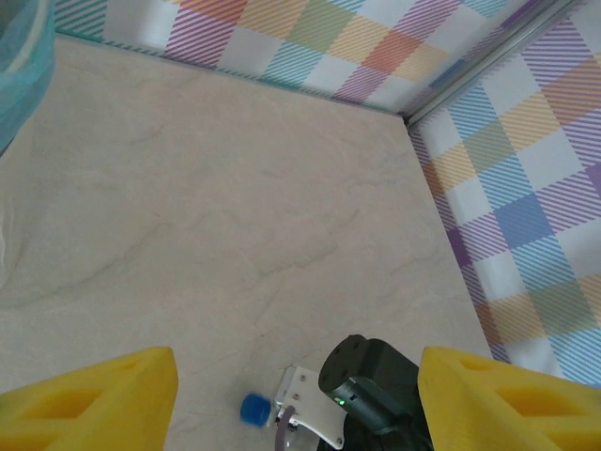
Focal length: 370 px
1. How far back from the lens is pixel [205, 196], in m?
0.50 m
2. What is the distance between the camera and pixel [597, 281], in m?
0.63 m
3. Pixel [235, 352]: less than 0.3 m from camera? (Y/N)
N
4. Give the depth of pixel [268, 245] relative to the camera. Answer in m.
0.53 m
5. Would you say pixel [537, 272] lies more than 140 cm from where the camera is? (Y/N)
N
